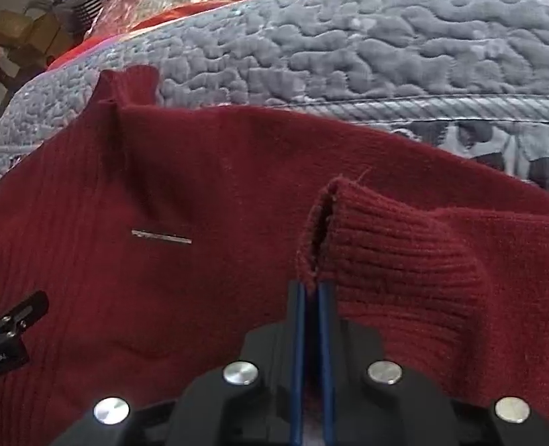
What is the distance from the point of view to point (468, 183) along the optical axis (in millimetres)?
199

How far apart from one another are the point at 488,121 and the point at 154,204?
0.831ft

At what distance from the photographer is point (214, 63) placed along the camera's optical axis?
1.015 ft

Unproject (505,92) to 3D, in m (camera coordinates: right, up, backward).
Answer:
(0.131, 0.074, -0.201)

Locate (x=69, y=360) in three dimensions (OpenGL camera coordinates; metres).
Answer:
(-0.184, -0.123, -0.323)

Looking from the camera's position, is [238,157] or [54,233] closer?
[238,157]

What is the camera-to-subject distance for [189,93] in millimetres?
325

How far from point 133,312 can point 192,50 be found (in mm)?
222

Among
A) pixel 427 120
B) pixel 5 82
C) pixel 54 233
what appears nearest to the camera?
pixel 427 120

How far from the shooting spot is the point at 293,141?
0.860 feet

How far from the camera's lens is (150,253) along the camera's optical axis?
1.060ft

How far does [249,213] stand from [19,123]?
19.89 inches

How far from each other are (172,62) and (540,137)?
29.7cm

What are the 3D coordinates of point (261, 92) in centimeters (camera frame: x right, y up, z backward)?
(-1.0, 9.3, -28.6)

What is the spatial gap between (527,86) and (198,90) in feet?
0.798

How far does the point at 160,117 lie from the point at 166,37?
0.100 metres

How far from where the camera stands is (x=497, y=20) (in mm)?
207

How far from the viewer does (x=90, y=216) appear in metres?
0.370

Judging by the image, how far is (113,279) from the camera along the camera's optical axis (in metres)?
0.334

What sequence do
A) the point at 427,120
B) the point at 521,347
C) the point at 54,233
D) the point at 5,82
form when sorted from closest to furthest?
the point at 521,347, the point at 427,120, the point at 54,233, the point at 5,82

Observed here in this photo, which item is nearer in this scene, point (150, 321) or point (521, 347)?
point (521, 347)

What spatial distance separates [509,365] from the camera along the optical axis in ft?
0.490

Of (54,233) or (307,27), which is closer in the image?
(307,27)
